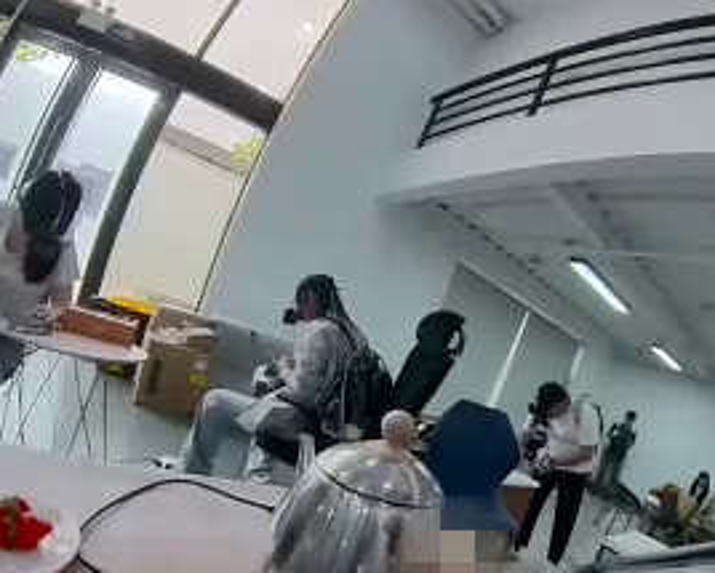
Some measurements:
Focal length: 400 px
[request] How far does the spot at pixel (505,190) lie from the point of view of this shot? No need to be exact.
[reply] Maybe 141 in.
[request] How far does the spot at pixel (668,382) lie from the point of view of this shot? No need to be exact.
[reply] Maybe 192 in.
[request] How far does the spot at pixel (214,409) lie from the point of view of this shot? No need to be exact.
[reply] Maybe 68 in.
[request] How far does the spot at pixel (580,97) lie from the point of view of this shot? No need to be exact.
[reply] Maybe 105 in.
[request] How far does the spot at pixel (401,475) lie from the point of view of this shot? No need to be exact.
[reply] Maybe 10 in.
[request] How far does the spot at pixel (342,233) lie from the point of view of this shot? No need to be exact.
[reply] Maybe 168 in.
